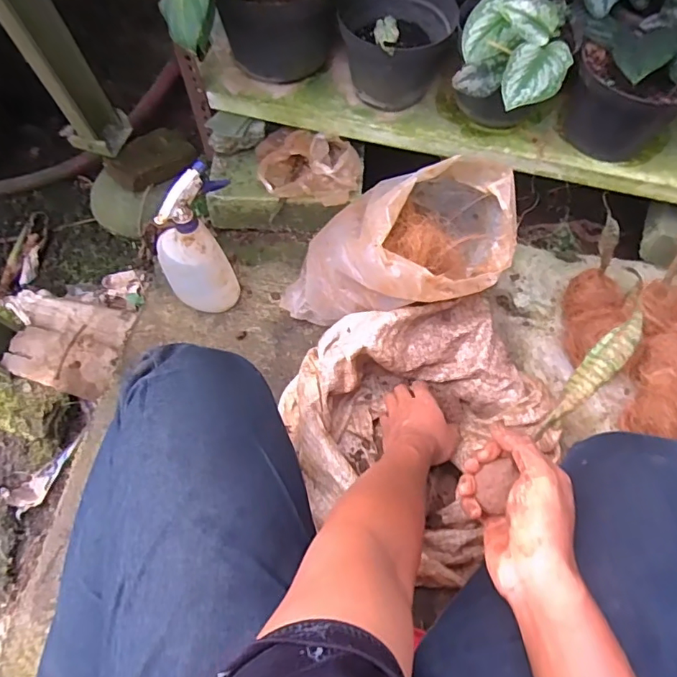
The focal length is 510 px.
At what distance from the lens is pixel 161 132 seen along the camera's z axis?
0.98 m

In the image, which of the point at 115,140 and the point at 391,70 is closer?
the point at 391,70

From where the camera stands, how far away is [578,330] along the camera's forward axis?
76.5 centimetres

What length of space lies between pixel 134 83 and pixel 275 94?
1.794 feet

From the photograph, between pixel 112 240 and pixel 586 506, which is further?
pixel 112 240

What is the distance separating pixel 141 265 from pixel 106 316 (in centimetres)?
15.6

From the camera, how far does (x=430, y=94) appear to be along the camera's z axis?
0.82m

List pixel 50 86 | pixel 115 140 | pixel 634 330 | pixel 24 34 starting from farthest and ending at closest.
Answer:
1. pixel 115 140
2. pixel 50 86
3. pixel 24 34
4. pixel 634 330

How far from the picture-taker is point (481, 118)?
31.96 inches

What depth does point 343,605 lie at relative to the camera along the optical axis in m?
0.27

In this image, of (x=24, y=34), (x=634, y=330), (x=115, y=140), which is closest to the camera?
(x=634, y=330)

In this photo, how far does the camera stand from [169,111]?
1.15m

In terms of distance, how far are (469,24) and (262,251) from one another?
0.46 meters

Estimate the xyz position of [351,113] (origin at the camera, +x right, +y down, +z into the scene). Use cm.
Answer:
(2.0, -36.4, 81.5)

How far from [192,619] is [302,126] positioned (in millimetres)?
727

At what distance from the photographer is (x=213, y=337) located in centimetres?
82.1

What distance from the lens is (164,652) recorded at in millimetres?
359

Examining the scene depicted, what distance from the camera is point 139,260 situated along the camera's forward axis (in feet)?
3.19

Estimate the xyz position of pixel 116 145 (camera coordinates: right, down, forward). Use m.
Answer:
(-0.401, -0.348, 0.910)

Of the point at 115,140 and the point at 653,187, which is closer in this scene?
the point at 653,187

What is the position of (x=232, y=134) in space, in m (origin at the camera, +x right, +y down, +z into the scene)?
(-0.176, -0.338, 0.839)

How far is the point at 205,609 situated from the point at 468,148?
2.368ft

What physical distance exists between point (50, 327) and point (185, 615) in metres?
0.61
